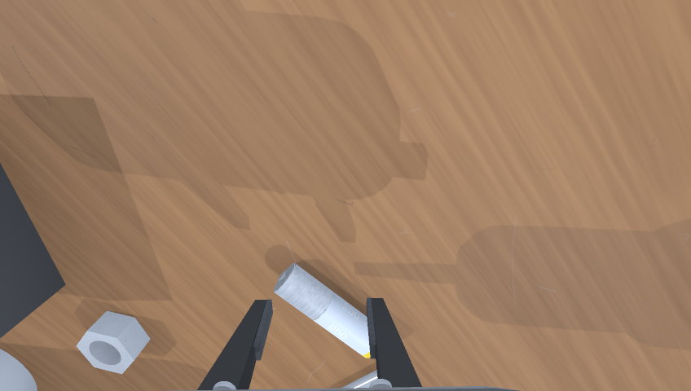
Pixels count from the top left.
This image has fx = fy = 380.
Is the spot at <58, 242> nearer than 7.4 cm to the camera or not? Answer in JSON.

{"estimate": false}

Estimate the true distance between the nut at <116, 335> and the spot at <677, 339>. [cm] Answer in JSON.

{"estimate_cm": 24.3}

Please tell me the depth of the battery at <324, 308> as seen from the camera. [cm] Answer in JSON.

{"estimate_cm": 15.2}

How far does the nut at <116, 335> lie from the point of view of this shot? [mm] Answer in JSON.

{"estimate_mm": 178}

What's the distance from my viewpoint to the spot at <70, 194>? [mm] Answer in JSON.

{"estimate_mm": 160}

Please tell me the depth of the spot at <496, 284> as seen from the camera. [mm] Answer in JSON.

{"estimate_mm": 152}

